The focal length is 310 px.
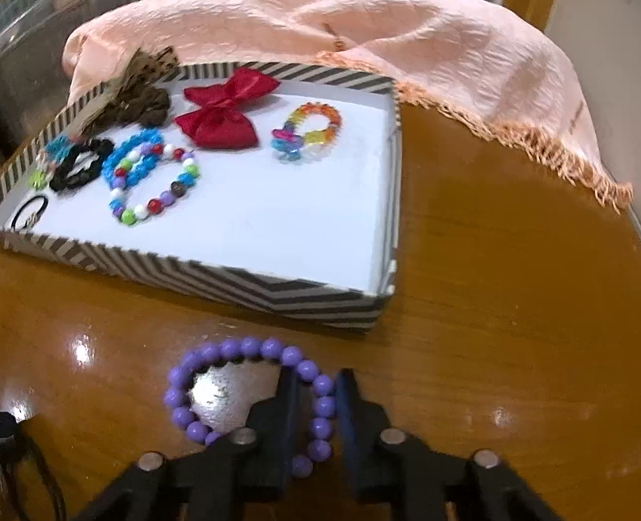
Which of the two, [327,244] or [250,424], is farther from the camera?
[327,244]

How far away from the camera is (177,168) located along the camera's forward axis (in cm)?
19.6

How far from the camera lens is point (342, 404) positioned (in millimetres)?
97

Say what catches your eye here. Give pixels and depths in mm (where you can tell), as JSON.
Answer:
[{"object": "pink fringed cloth", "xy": [376, 22]}, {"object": "striped tray", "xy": [251, 287], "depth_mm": 117}, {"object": "purple bead bracelet", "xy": [246, 352]}]

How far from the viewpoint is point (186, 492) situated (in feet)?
0.178

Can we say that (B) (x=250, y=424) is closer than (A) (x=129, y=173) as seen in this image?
Yes

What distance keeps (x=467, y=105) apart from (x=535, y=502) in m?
0.339

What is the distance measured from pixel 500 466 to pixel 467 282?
0.115 meters

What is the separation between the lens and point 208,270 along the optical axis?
0.365 ft

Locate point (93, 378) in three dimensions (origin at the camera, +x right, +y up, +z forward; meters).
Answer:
(-0.113, -0.054, 0.113)

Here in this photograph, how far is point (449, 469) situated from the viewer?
6.1 centimetres

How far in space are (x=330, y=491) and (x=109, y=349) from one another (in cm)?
12.4

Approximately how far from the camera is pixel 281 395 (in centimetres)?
9.6

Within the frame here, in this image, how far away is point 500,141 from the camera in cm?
25.7

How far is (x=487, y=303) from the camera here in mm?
150

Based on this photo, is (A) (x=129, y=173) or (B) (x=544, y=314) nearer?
(B) (x=544, y=314)

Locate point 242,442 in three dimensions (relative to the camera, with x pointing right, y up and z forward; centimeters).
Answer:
(-2.1, -4.8, 6.9)
